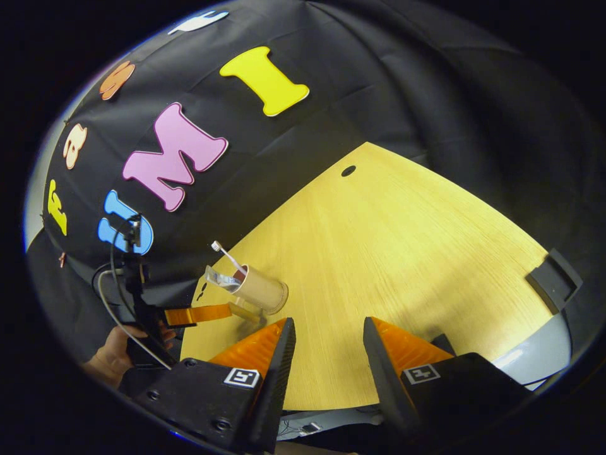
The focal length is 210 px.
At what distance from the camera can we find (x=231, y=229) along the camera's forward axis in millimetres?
806

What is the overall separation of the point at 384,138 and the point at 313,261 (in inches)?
21.22

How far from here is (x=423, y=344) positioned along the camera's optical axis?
0.278 ft

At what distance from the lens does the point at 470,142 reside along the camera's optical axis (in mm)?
367

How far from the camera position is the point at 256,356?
0.091m

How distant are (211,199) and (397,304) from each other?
27.78 inches

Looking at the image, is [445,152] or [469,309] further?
[445,152]

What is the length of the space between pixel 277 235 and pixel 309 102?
0.496 metres

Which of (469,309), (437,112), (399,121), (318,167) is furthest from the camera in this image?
(318,167)

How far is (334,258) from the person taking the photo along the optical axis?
1.200 feet

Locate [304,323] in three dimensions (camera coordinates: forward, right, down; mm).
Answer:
(306, 0, 184)

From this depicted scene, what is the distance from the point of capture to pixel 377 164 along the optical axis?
0.479 meters

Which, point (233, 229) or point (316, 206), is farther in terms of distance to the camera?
point (233, 229)

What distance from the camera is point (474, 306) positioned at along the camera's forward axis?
0.138 meters

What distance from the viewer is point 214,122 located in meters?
0.524

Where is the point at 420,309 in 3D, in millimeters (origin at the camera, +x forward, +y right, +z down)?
(187, 135, 109)

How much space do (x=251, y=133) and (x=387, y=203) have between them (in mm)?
494

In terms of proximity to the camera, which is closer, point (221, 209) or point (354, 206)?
point (354, 206)

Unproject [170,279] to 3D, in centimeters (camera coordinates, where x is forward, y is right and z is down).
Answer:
(85.3, -70.1, 29.8)

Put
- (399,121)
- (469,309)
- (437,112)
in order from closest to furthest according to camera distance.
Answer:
(469,309) < (437,112) < (399,121)

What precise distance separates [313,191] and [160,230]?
2.213 feet

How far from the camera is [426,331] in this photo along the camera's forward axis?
0.530ft

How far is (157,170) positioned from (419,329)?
857mm
